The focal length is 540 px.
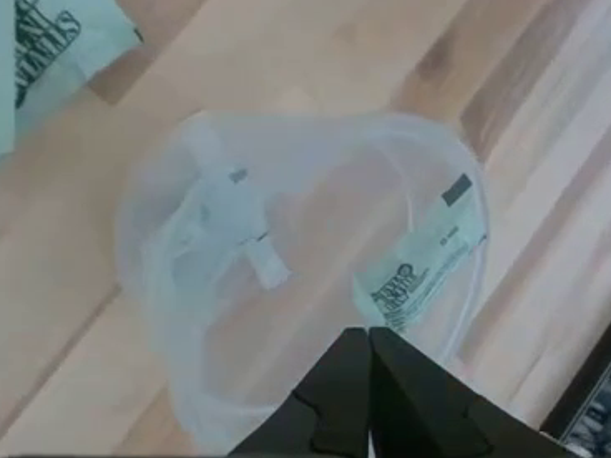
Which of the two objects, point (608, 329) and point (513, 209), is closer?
point (513, 209)

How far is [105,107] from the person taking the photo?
17.3 centimetres

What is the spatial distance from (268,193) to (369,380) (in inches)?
5.76

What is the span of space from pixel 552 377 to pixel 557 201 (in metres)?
0.19

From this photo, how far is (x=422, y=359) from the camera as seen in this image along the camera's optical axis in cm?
8.7

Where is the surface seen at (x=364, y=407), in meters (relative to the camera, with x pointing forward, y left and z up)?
(0.070, -0.008, -0.024)

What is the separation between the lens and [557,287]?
42.0 centimetres

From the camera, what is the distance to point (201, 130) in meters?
0.19

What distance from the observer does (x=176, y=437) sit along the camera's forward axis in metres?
0.23

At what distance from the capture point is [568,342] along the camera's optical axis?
1.553 ft

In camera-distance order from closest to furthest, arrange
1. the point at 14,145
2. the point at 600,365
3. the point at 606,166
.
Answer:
the point at 14,145 < the point at 606,166 < the point at 600,365

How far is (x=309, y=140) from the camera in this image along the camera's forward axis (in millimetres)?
224

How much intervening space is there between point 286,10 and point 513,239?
229 mm

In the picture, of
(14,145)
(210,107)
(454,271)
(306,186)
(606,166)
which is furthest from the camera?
(606,166)

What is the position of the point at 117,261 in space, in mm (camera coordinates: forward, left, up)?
(191, 67, -12)

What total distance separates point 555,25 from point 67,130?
267mm

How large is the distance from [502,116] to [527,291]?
5.89 inches

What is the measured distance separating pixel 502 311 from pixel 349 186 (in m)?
0.19

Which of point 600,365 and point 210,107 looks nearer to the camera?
point 210,107

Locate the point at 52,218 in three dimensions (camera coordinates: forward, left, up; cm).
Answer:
(17.4, 8.1, 0.3)

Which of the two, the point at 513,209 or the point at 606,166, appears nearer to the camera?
the point at 513,209

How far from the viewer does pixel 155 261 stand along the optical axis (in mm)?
196

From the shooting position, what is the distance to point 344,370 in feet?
0.27
